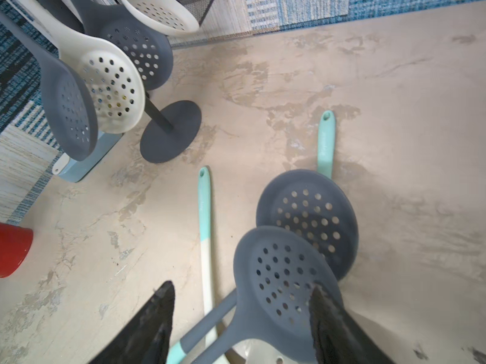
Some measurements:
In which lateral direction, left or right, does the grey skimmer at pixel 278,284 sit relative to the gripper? Right
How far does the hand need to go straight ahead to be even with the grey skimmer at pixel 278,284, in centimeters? 6.5 cm
